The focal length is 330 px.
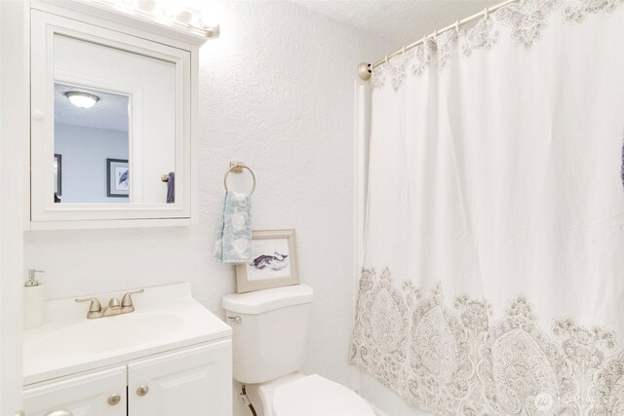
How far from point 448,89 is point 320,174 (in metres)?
0.76

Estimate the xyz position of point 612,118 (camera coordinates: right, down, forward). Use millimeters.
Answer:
(922, -275, 1018)

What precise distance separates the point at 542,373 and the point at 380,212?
0.96 metres

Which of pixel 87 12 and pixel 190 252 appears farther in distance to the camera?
pixel 190 252

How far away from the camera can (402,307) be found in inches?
65.9

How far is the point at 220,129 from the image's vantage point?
1525mm

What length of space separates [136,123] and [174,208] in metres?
0.36

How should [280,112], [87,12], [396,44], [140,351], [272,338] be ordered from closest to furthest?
1. [140,351]
2. [87,12]
3. [272,338]
4. [280,112]
5. [396,44]

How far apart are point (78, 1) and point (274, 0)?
34.9 inches

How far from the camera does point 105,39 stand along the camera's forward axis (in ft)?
3.98

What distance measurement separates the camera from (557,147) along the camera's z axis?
114 centimetres

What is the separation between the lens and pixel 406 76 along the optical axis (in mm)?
1675

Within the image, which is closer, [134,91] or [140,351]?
[140,351]

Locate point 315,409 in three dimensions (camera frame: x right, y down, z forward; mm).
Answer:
(13, 763, 1255)

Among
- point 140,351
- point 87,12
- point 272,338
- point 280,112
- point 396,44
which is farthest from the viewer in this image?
point 396,44

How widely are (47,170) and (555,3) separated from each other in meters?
1.81

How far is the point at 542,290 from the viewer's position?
117 centimetres

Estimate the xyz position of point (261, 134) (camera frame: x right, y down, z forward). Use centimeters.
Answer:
(-25, -36, 165)

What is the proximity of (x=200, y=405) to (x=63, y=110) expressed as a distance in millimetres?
1097

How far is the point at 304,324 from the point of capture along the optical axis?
156 centimetres

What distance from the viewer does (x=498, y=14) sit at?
1281 millimetres

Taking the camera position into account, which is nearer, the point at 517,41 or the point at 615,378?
the point at 615,378

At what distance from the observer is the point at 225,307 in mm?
1471
